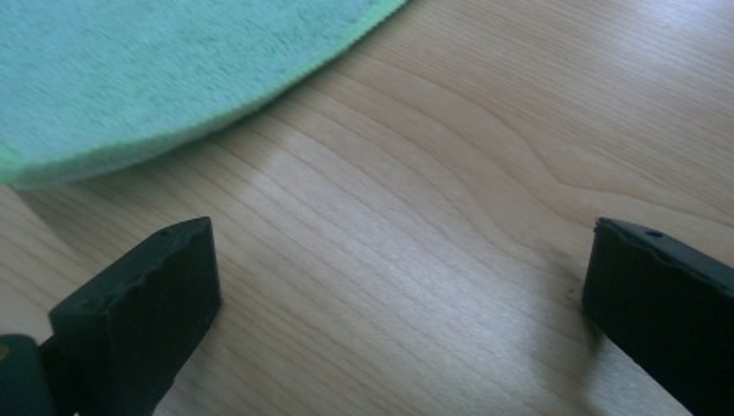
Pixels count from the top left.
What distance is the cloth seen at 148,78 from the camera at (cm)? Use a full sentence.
The cloth seen at 148,78 has a depth from the camera of 13.2cm.
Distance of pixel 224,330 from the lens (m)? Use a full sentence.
Pixel 224,330 lies at roughly 0.095m from the camera.
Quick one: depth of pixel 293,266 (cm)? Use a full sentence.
Pixel 293,266 lies at roughly 10.2cm from the camera.
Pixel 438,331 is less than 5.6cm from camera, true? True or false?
False
